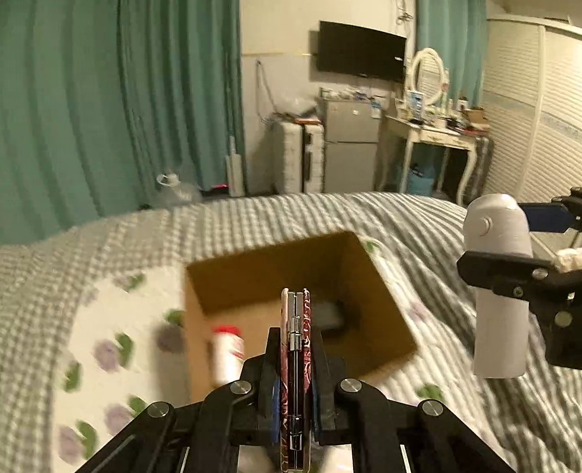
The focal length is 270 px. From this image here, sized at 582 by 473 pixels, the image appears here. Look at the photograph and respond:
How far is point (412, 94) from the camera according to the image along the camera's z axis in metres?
1.736

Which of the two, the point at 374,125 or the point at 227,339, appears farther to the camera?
the point at 374,125

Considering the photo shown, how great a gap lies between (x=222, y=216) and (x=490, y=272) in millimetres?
484

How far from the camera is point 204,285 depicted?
31.6 cm

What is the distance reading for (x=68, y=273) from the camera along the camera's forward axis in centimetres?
37.0

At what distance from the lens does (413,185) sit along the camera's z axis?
1926mm

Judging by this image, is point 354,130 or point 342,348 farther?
point 354,130

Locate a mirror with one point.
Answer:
[429, 77]

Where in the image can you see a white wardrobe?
[554,121]

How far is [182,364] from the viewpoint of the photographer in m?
0.294

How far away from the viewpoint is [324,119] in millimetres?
1623

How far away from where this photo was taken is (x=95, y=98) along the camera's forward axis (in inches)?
45.44

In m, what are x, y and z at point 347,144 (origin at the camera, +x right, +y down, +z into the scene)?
(0.378, -0.634, 1.725)

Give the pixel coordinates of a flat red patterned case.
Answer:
(296, 361)

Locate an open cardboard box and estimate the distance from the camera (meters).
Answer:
(371, 282), 0.301 meters

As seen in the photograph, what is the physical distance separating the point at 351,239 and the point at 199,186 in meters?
2.005

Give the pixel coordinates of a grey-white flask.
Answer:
(501, 335)

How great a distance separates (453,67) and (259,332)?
2615mm

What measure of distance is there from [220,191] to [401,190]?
148.0 cm

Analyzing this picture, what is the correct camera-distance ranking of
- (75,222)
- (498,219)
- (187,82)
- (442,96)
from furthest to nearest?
(442,96) → (187,82) → (75,222) → (498,219)

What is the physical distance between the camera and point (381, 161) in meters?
2.085

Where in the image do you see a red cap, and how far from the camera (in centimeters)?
[228, 330], 30.8 centimeters

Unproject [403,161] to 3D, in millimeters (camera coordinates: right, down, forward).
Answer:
(843, -586, 1845)
